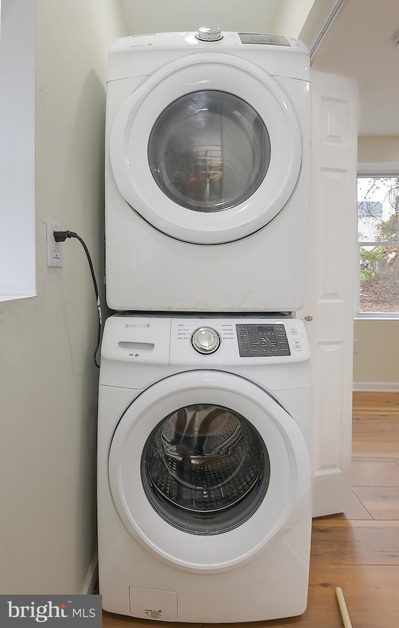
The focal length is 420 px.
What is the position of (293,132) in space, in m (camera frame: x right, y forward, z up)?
(0.27, 1.21, 0.52)

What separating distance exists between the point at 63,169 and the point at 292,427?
0.91 meters

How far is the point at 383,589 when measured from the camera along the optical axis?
139 centimetres

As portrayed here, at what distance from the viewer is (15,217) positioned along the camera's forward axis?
0.92 meters

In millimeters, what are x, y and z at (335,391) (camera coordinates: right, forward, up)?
(576, 1803, -330)

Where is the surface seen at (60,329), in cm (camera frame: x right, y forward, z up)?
(-35, 108, -4)

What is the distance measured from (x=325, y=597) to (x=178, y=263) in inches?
45.3

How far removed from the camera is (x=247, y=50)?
4.04ft

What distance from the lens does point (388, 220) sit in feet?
12.6

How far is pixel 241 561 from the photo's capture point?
1.14m

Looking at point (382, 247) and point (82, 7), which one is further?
point (382, 247)

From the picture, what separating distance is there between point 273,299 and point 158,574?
2.80ft

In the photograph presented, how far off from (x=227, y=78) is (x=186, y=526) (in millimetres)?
1281

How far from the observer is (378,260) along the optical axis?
3.88 meters

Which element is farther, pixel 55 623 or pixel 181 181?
pixel 181 181

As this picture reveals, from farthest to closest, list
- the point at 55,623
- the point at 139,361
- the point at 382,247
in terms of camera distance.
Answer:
1. the point at 382,247
2. the point at 139,361
3. the point at 55,623

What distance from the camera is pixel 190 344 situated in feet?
3.86

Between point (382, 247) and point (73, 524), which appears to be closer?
point (73, 524)

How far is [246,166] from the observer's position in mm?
1289

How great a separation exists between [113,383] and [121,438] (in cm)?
15

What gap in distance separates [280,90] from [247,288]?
579 millimetres

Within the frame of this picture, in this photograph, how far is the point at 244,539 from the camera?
116 cm

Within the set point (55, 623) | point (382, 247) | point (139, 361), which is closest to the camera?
point (55, 623)
